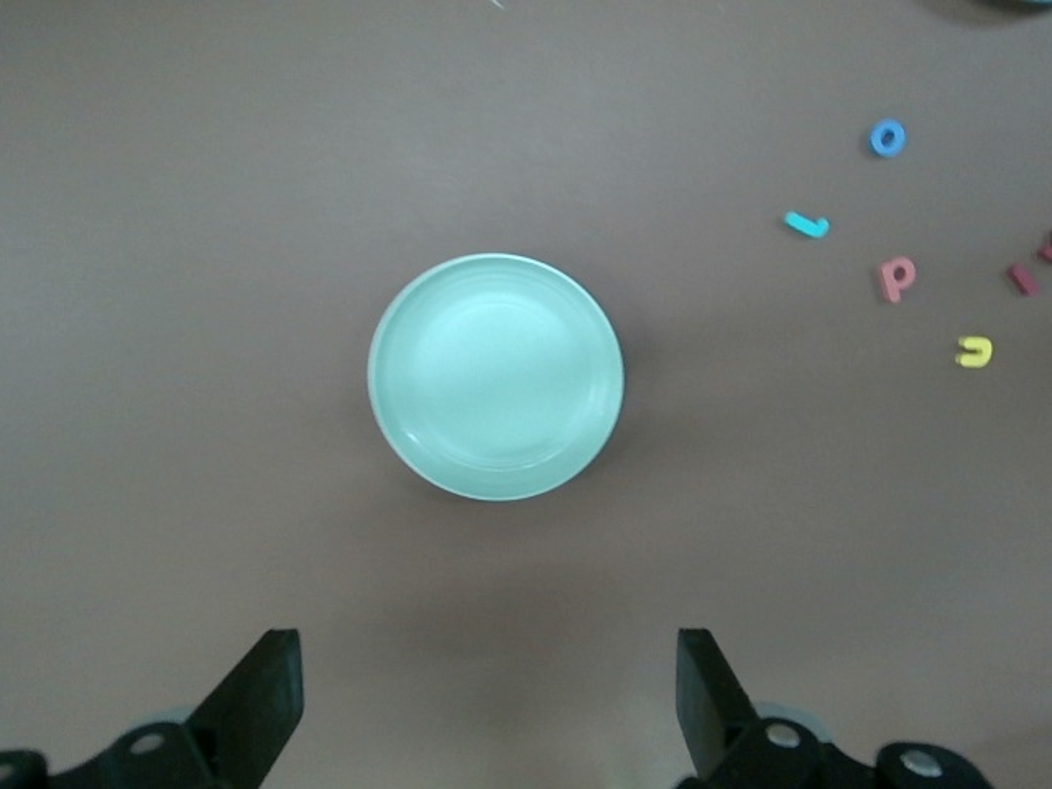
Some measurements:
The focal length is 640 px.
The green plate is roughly 7.8 in across.
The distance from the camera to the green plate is 20.3 in.
